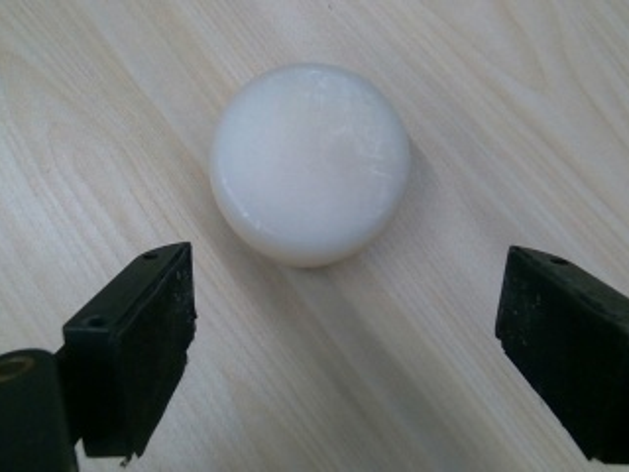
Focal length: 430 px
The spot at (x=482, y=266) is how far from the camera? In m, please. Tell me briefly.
Its depth is about 0.168m.
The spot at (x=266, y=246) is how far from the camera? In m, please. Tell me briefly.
Its depth is about 0.137m.
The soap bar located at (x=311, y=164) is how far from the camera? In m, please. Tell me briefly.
Its depth is about 0.130m.
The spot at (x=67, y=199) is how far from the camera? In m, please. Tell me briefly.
Its depth is about 0.162m.
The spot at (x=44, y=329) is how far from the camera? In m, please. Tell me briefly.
Its depth is about 0.157m.
